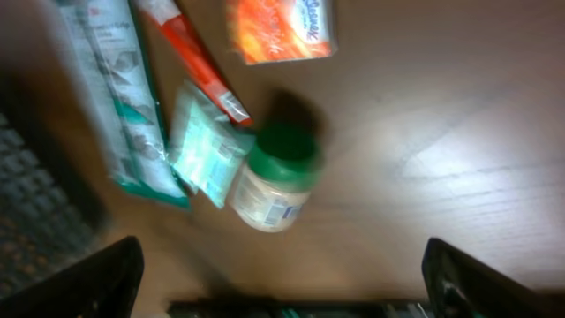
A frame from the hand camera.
Input: depth from camera for the green lid at (283, 162)
Report lengths in cm. Digits only.
Output: 22.4
Input: Width across the green lid at (283, 162), please. Report lengths in cm. Digits only.
Output: 5.7
